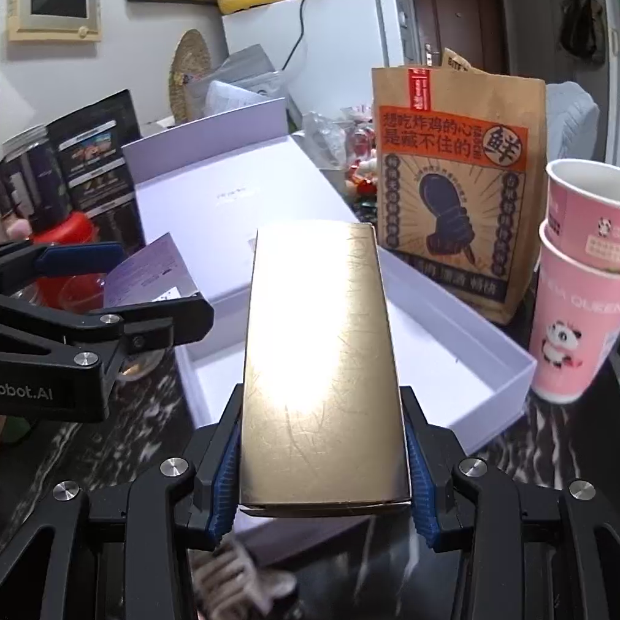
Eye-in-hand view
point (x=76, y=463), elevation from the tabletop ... 0.0 inches
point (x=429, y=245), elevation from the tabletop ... 2.7 inches
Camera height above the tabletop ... 9.6 inches
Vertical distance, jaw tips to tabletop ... 5.6 inches
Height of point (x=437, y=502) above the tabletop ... 6.6 inches
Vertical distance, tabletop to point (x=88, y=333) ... 7.4 inches
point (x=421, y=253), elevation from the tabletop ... 2.3 inches
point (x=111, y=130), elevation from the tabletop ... 9.0 inches
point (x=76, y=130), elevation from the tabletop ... 9.7 inches
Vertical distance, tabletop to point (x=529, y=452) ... 0.0 inches
